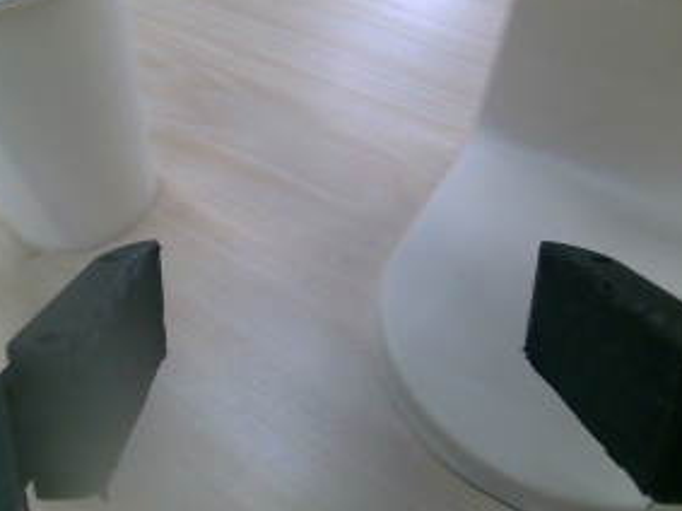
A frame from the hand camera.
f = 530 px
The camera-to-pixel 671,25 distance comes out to fifteen centimetres.
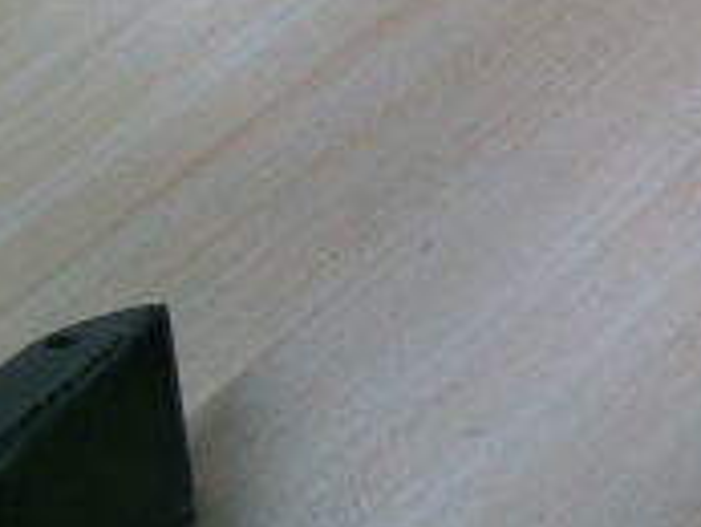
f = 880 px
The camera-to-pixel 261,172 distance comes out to thirteen centimetres.
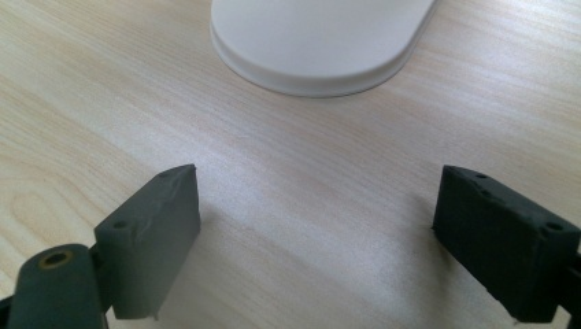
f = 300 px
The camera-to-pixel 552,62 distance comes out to fourteen centimetres.
